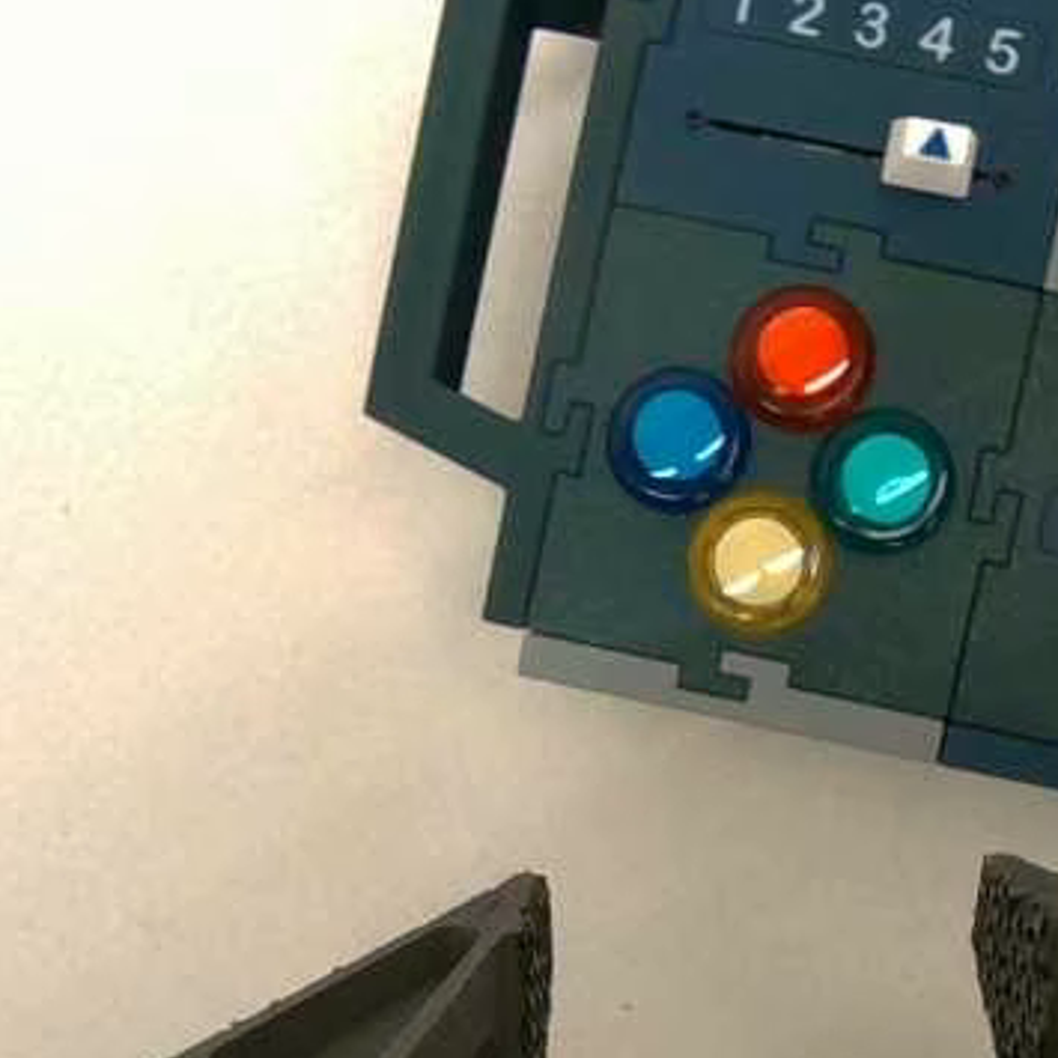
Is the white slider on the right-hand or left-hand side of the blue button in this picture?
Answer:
Right.
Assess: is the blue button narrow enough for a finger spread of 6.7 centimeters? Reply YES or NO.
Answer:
YES.
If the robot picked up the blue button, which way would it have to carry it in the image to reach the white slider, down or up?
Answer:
Up.
